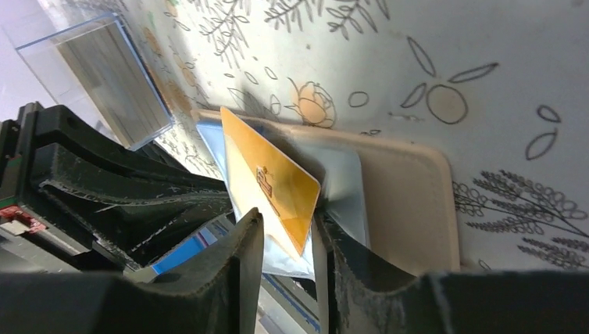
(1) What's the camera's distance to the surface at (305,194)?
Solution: ~13.4 centimeters
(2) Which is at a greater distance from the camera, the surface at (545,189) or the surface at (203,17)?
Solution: The surface at (203,17)
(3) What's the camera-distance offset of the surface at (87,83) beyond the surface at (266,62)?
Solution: ~10.9 centimeters
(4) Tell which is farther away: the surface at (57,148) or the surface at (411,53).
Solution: The surface at (57,148)
